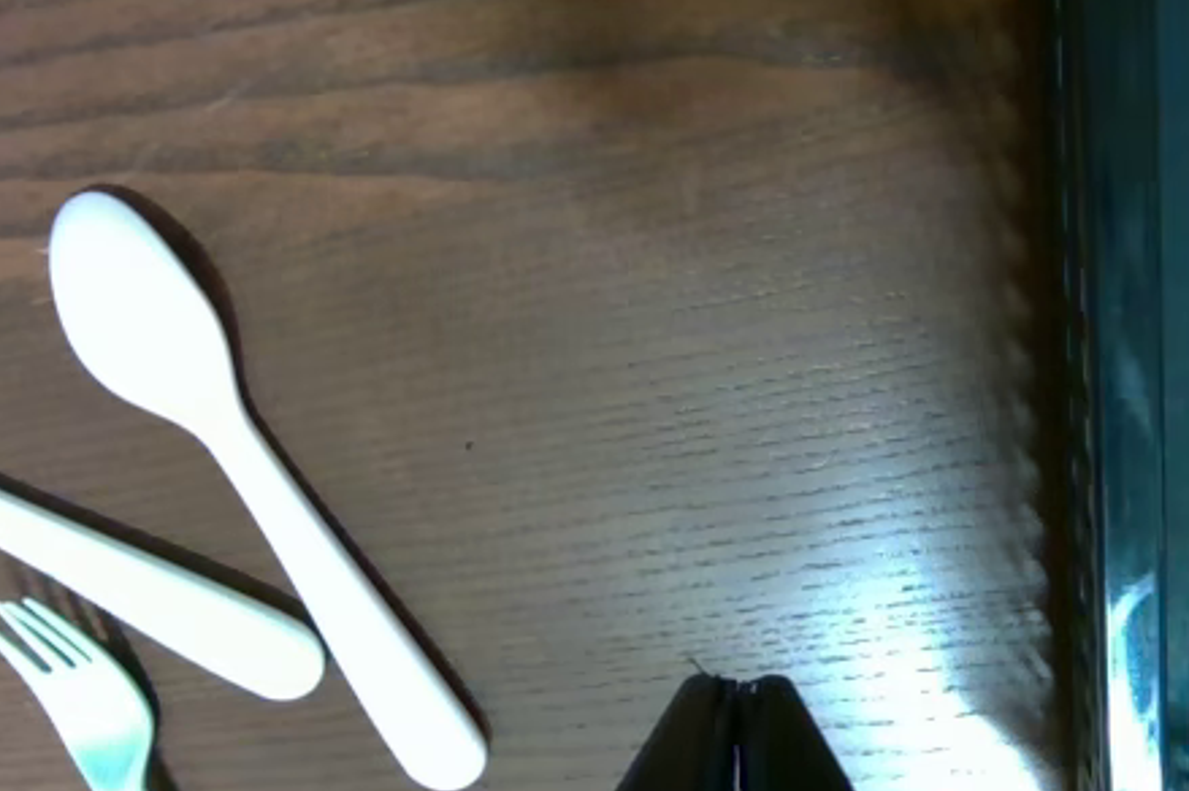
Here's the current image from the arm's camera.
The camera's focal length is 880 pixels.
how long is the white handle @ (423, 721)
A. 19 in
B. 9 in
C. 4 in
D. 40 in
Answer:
C
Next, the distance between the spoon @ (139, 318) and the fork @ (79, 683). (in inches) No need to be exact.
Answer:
4 in
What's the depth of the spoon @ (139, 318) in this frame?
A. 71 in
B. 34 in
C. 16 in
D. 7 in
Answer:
D
